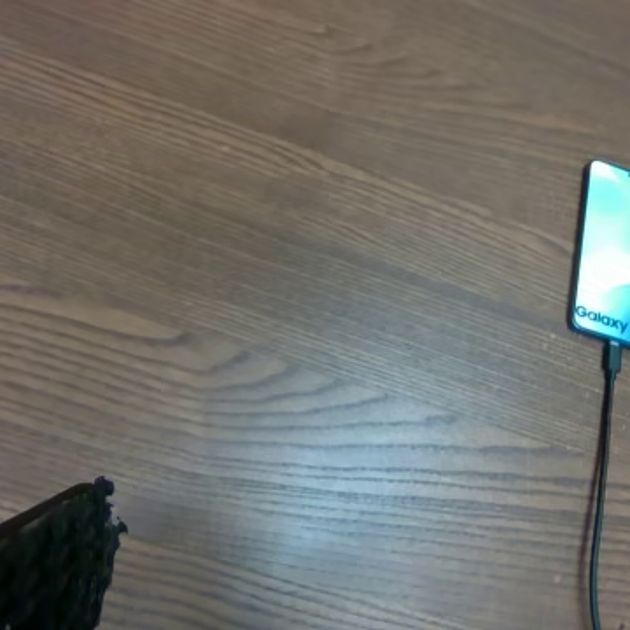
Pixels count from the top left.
How far off is the phone near (616, 312) from the hand's fingertips? Tell me briefly. -> 14.8 inches in a straight line.
